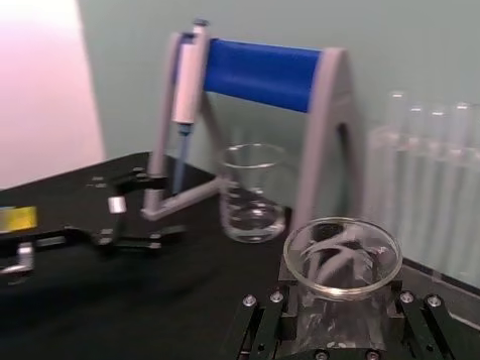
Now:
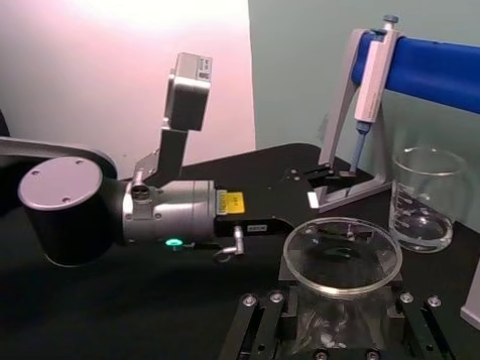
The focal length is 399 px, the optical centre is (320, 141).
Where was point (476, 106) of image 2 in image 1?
[276, 100]
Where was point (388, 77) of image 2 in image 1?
[206, 78]
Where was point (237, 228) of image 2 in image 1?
[24, 244]
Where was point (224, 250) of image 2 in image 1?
[7, 270]
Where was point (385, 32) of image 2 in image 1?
[195, 35]
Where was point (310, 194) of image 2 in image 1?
[112, 199]
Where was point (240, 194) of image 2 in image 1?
[33, 208]
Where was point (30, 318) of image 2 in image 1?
out of view
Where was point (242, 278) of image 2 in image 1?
[59, 299]
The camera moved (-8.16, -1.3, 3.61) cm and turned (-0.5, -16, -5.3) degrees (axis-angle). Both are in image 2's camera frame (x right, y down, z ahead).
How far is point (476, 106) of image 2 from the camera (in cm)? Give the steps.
In image 1: (276, 100)
Lens distortion: small
Without the rotation = (276, 100) rotated by (0.5, 16, 5.3) degrees = (392, 97)
Disparity in x = 392 - 476 = -84 px
Pixels from centre = 392 - 320 = 72 px
Depth = (focal length · move right - pixels from centre · move ahead) / disparity = (399 · (-8.16) - 72 · 3.61) / (-84) = (-3255.84 - 259.92) / (-84) = -3515.76 / (-84) = 41.9 cm
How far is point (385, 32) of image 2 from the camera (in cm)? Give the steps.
In image 1: (195, 35)
Lens distortion: small
Without the rotation = (195, 35) rotated by (0.5, 16, 5.3) degrees = (320, 30)
Disparity in x = 320 - 385 = -65 px
Pixels from centre = 320 - 320 = 0 px
Depth = (focal length · move right - pixels from centre · move ahead) / disparity = (399 · (-8.16) - 0 · 3.61) / (-65) = (-3255.84 - 0) / (-65) = -3255.84 / (-65) = 50.1 cm
